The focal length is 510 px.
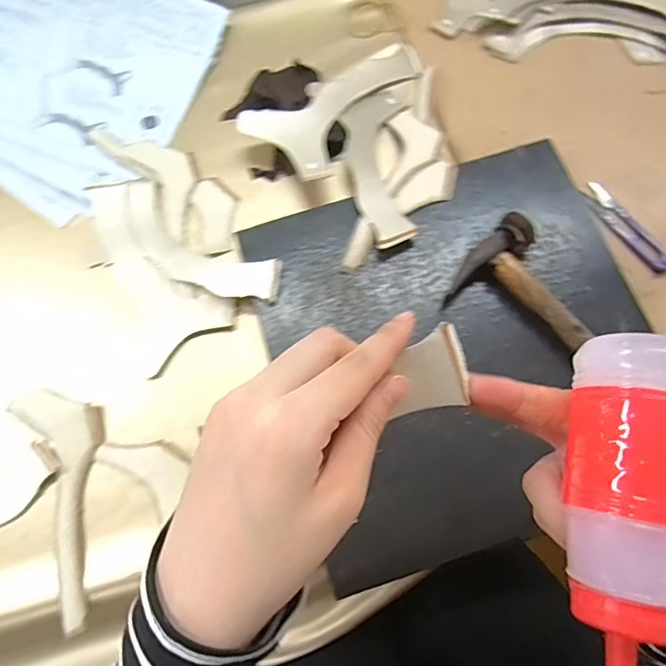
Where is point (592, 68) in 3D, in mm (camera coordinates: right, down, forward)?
(254, -260, 504)

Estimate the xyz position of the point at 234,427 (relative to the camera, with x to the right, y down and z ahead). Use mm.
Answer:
(-36, 35, 187)

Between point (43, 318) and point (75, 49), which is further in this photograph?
point (75, 49)

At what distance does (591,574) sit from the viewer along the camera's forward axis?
19.0 cm

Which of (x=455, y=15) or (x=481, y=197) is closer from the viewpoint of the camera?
(x=481, y=197)

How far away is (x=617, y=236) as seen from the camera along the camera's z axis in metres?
0.46

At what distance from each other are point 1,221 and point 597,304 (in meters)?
0.53

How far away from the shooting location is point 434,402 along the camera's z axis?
0.22 meters

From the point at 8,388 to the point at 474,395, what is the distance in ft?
1.28

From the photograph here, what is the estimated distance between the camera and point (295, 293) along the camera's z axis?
0.42 metres

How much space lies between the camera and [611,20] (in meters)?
0.52

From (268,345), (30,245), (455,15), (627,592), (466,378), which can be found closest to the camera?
(627,592)

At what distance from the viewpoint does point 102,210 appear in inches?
18.28

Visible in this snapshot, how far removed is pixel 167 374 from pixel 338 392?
0.28 meters

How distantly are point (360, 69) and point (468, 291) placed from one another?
0.840 ft

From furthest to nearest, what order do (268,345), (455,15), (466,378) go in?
(455,15), (268,345), (466,378)

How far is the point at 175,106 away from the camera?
19.78 inches

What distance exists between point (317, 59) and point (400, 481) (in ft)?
1.34

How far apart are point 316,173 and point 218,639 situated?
1.212 feet

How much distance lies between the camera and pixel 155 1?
1.686ft

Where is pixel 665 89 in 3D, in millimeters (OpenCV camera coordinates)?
(324, -237, 500)

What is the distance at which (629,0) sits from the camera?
529mm

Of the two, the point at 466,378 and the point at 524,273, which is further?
the point at 524,273
